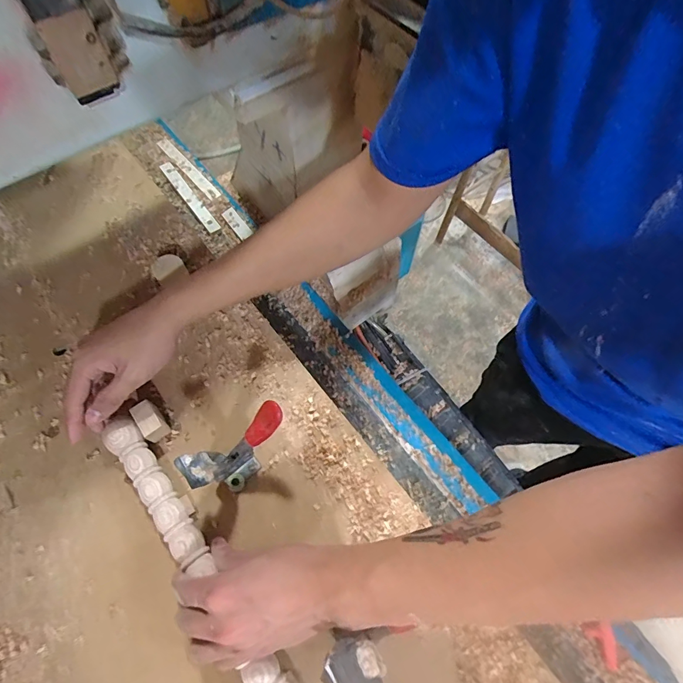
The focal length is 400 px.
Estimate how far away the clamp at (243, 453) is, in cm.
38.9
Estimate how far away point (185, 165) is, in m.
0.790
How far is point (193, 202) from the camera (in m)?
0.755
